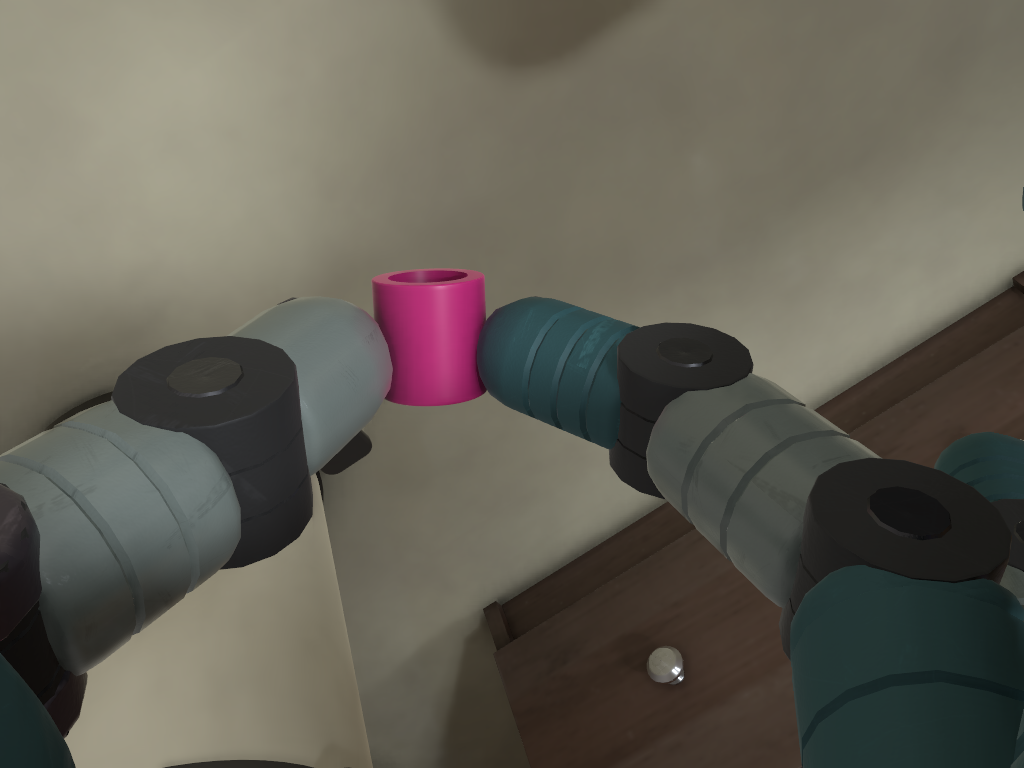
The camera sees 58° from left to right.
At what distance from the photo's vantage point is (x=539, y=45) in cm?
65.8

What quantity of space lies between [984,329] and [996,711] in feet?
3.103

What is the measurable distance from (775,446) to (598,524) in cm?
86.0

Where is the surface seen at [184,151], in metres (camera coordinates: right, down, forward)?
(-0.223, -0.159, 0.631)

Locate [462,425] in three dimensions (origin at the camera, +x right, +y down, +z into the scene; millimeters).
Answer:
(-46, 38, 855)

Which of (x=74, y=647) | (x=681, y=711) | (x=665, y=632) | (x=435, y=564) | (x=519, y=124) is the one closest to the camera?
(x=74, y=647)

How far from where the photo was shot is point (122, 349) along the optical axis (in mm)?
707

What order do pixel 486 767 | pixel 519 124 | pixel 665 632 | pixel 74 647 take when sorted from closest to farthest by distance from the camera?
pixel 74 647 < pixel 519 124 < pixel 665 632 < pixel 486 767

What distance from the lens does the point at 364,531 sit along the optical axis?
35.49 inches

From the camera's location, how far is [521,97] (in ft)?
2.223

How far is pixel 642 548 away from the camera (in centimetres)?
98.7

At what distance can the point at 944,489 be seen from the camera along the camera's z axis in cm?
14.0

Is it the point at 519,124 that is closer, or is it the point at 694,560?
the point at 519,124

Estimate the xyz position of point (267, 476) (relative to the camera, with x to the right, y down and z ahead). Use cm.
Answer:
(-4.2, 1.6, 16.0)

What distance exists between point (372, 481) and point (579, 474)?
21.3 cm

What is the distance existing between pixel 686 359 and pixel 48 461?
0.109 metres

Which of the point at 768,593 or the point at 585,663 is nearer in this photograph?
the point at 768,593

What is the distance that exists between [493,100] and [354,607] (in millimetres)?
549

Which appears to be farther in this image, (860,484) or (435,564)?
(435,564)

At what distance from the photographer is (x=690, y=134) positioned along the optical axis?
2.420ft

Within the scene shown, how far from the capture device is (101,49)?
0.578m

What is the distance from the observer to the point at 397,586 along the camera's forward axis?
96.4 centimetres

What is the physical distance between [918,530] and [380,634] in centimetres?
93.0
